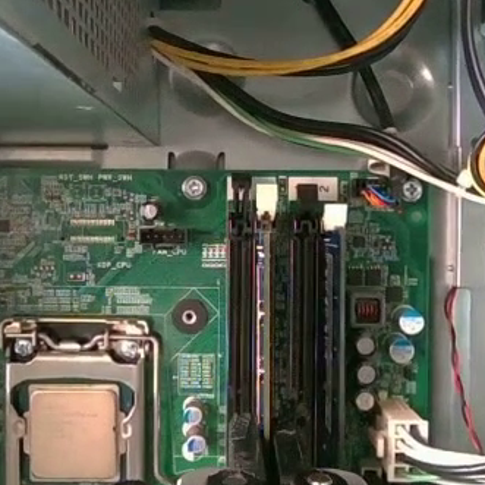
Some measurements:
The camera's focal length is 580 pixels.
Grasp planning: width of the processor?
1.2 in
